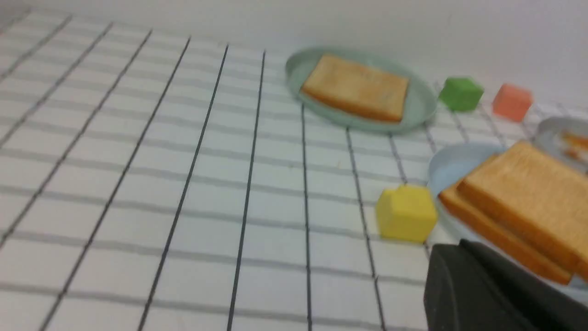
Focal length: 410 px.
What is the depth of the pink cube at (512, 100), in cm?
53.8
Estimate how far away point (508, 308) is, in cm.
8.1
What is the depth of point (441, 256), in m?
0.10
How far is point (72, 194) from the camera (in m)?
0.31
